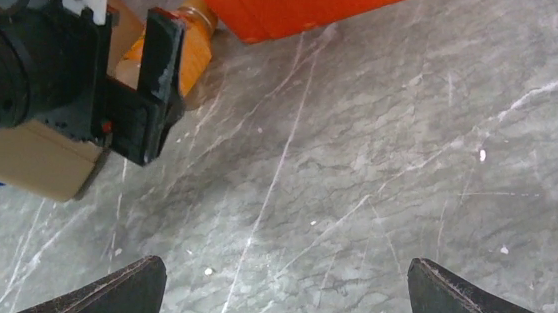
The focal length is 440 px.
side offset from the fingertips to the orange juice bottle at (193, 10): 4.1 inches to the left.
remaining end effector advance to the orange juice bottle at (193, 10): 13.5 inches.
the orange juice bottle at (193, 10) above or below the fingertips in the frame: Above.
